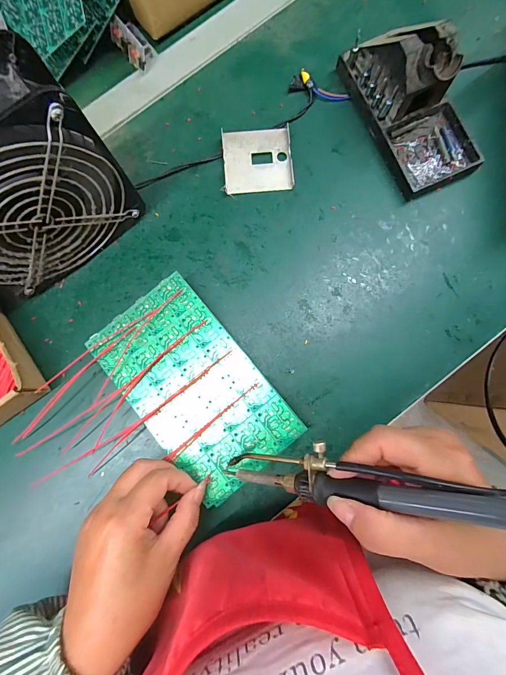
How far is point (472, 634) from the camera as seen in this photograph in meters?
0.173

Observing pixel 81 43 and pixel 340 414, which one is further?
pixel 81 43

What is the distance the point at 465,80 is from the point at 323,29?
0.162m

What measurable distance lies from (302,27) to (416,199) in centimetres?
23.0

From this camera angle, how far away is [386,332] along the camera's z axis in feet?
1.045

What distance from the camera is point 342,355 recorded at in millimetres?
316

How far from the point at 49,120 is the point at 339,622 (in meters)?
0.333

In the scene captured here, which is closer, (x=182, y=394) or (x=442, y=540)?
(x=442, y=540)

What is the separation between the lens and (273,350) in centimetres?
31.8

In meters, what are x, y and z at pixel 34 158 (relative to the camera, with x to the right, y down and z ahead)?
(-0.140, -0.115, 0.214)

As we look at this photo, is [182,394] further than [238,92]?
No

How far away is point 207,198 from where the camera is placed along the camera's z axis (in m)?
0.340

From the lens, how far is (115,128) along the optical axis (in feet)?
1.157

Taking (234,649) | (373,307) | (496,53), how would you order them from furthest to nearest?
(496,53) → (373,307) → (234,649)

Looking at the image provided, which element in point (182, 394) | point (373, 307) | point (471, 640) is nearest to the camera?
point (471, 640)

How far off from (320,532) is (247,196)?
0.303 m

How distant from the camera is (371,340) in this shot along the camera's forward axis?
0.317 m

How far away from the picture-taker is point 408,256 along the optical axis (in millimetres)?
327

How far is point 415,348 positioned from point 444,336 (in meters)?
0.030

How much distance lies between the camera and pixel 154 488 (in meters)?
0.235

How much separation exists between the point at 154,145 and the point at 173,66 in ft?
0.320

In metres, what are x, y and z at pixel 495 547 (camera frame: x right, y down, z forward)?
(0.136, 0.118, 0.188)

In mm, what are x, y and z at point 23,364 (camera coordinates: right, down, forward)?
(-202, 24, 295)
